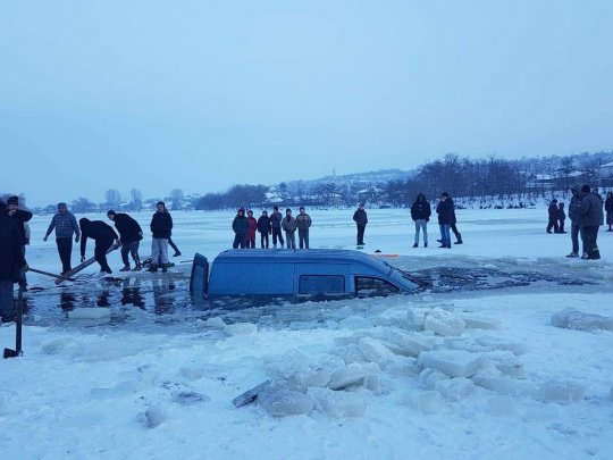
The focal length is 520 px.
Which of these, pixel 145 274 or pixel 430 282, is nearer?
pixel 430 282

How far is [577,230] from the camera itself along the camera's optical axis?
14.7 metres

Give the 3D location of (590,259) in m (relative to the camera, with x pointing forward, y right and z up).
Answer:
(13.93, 7.64, -0.79)

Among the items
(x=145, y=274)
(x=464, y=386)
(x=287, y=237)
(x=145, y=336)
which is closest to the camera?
(x=464, y=386)

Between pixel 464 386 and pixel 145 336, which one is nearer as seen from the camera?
pixel 464 386

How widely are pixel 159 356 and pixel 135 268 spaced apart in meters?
9.31

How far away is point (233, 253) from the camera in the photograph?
9.47m

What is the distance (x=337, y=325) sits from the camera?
23.5 feet

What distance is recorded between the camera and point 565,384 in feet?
14.1

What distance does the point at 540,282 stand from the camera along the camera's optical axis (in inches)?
449

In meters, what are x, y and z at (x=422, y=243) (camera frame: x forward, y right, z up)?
(21.51, 4.80, -0.56)

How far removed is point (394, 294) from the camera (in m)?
9.40

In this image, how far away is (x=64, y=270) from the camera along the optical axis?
14.1 meters

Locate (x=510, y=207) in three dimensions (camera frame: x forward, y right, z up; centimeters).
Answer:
(7122, 2790, 310)

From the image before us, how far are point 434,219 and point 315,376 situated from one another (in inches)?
1602

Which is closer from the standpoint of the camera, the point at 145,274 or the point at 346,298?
the point at 346,298

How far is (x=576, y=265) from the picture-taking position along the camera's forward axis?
13173 mm

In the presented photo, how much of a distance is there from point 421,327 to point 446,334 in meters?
0.32

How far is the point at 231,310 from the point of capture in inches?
343

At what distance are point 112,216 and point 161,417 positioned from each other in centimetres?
1135

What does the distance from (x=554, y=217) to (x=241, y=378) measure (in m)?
21.7

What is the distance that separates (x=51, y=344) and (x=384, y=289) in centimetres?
531

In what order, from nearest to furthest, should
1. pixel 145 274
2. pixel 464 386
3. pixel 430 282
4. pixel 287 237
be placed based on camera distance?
pixel 464 386 → pixel 430 282 → pixel 145 274 → pixel 287 237
